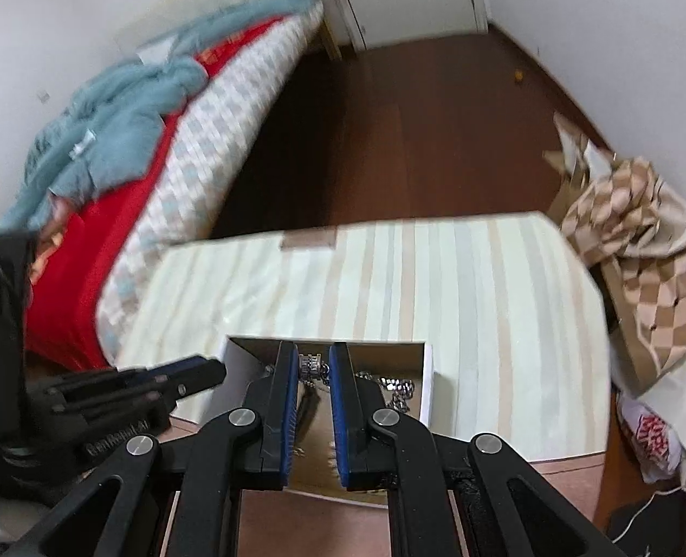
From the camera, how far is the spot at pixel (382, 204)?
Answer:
102 cm.
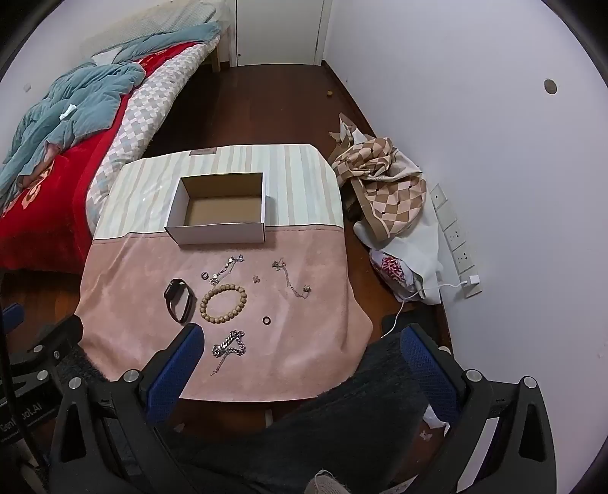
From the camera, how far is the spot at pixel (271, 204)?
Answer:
47 cm.
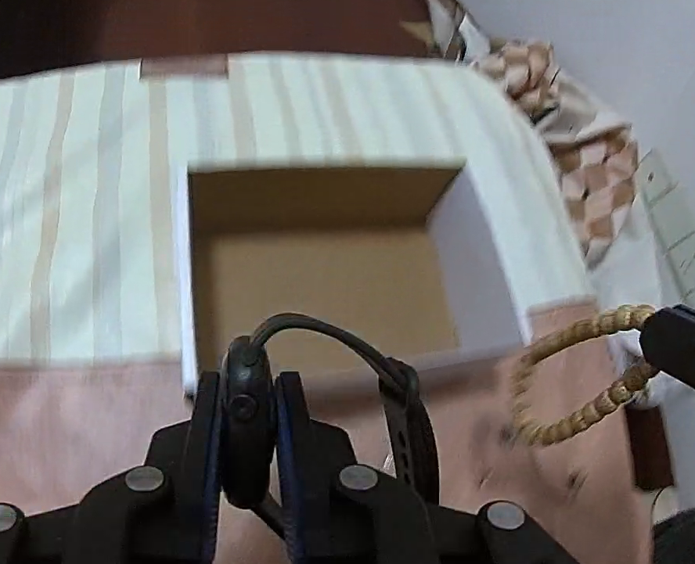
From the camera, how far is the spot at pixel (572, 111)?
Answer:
78 cm.
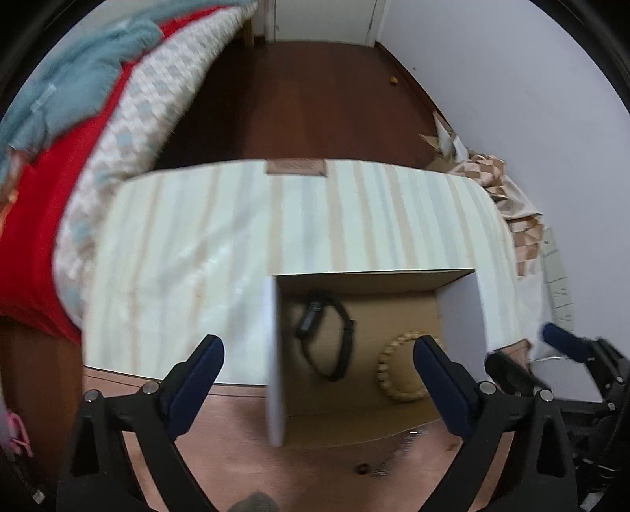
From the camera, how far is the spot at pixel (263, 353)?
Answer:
20 cm.
